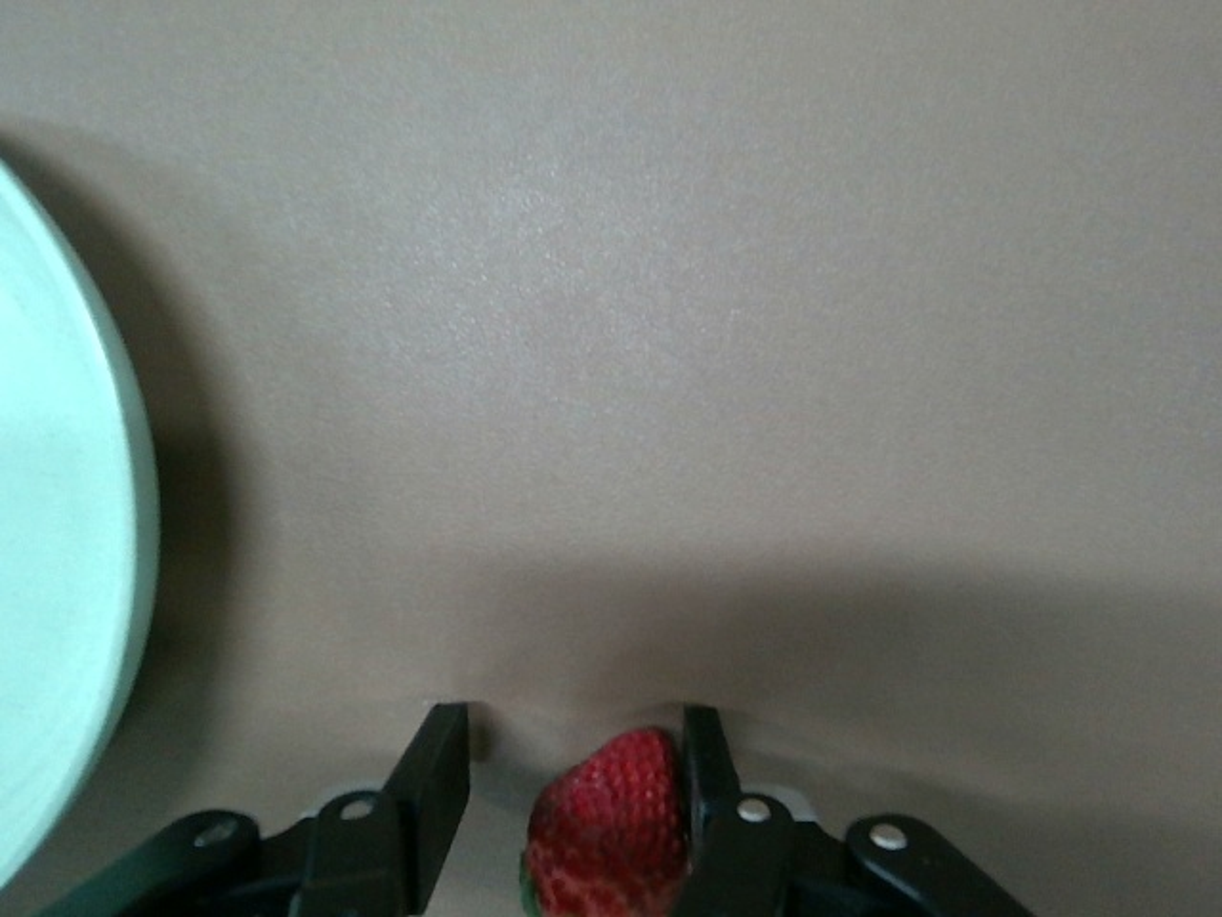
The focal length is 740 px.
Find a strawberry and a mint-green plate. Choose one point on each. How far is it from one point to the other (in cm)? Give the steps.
Strawberry: pixel (604, 854), depth ≈ 12.8 cm
Mint-green plate: pixel (79, 478), depth ≈ 15.7 cm
Difference across the image ≈ 13.0 cm
Depth difference = 15.7 - 12.8 = 2.9 cm
Total distance = √(difference across the image² + depth difference²) = √(13.0² + 2.9²) = 13.3 cm
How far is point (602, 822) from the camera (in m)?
0.131
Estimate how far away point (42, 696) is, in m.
0.158
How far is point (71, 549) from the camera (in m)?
0.158
